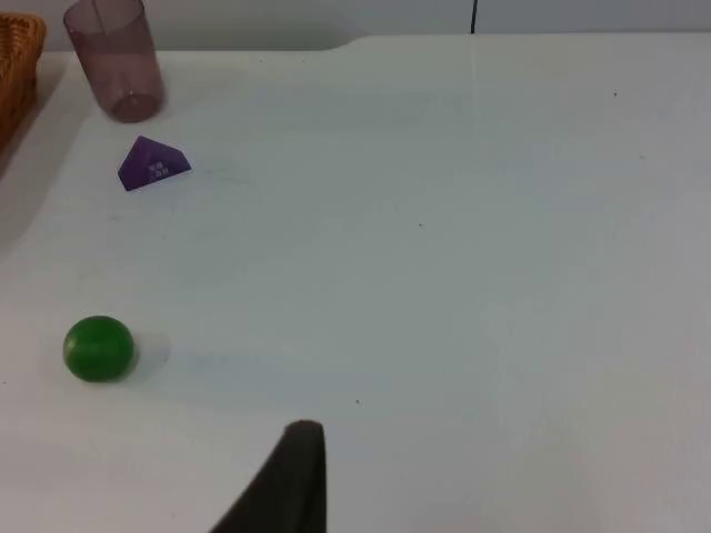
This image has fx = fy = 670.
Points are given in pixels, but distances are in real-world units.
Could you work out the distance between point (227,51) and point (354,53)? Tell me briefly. 0.137 meters
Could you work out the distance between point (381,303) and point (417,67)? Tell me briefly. 0.312 meters
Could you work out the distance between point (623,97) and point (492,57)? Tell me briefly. 0.137 meters
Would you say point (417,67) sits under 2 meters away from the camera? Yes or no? Yes
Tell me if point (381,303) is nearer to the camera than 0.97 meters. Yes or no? Yes
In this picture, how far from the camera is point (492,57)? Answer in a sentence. I'd estimate 0.705 meters.
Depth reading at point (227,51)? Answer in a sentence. I'd say 0.730 meters.
